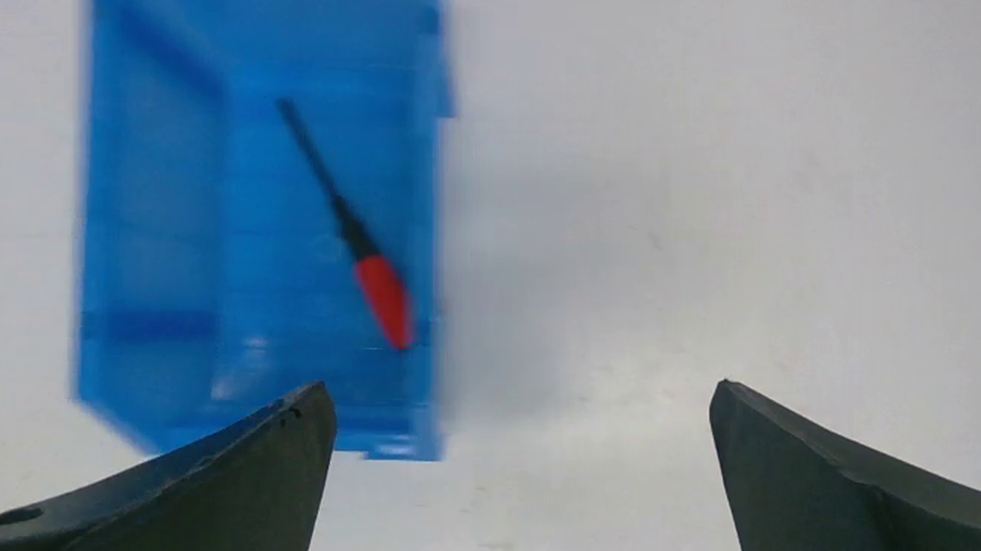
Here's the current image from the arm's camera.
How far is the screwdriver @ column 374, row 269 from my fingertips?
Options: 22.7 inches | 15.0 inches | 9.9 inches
9.9 inches
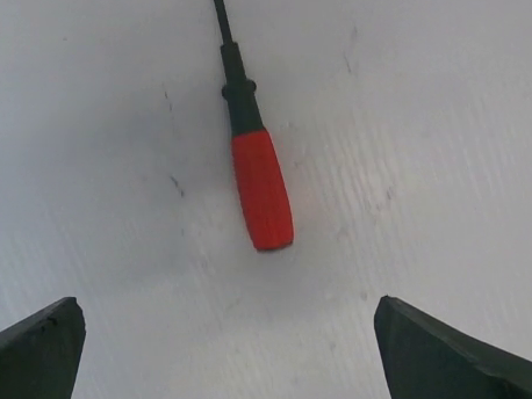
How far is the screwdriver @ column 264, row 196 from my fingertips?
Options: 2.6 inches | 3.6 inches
3.6 inches
